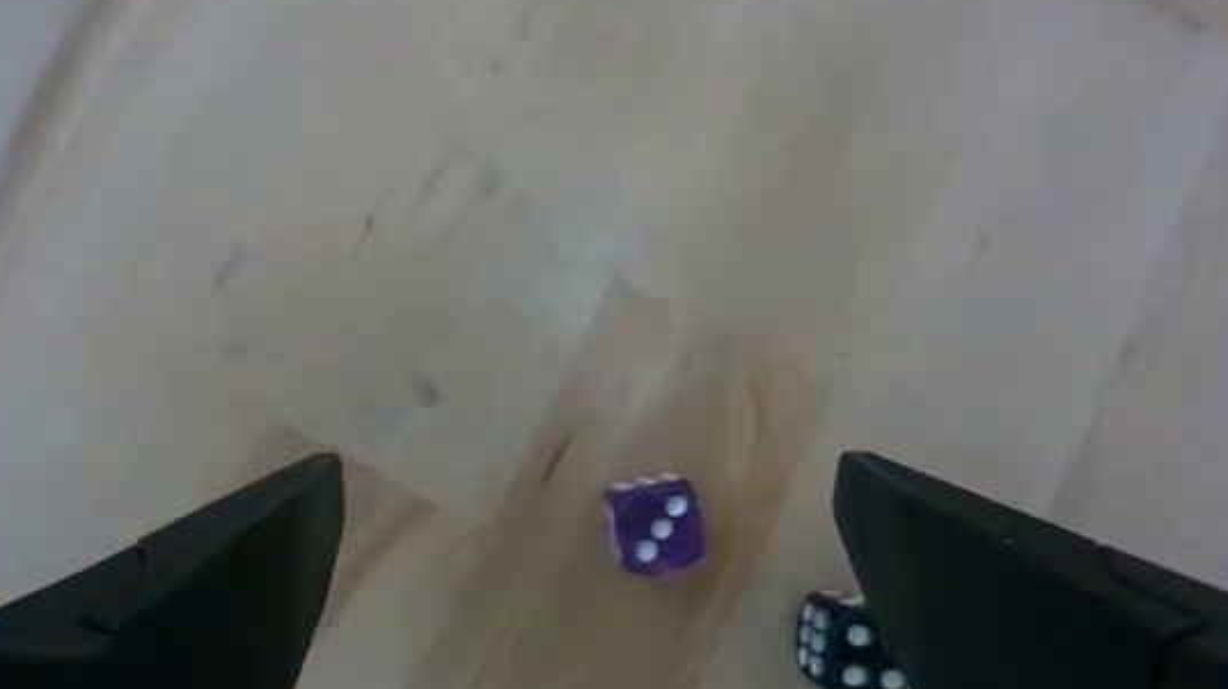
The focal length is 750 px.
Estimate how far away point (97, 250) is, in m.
0.12
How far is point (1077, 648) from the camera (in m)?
0.07
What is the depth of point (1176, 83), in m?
0.13
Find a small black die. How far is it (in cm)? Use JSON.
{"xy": [846, 662], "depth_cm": 11.4}
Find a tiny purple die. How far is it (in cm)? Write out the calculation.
Location: (651, 504)
Endpoints: (647, 477), (663, 572)
Apparent size = √((663 - 647)² + (572 - 477)²) = 96 px
Physical size ≈ 1.5 cm
Distance = focal length · physical size / apparent size = 750 · 1.5 / 96 = 11.7 cm
